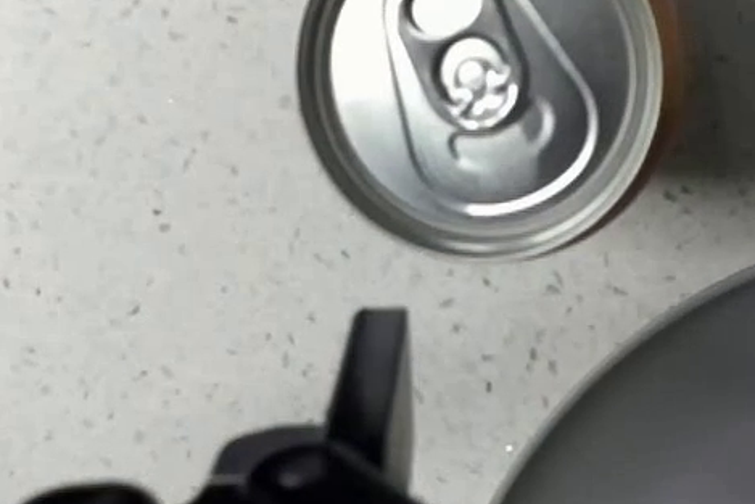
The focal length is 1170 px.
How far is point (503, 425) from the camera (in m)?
0.286
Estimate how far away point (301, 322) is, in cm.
29.2
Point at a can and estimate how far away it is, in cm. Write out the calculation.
Position in the image: (491, 29)
Edge pixels: (298, 65), (681, 65)
Apparent size = 681 - 298 = 383 px
Actual size ≈ 5.6 cm
Depth = focal length * actual size / apparent size = 1170 * 5.6 / 383 = 17.1 cm
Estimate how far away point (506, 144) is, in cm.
16.8
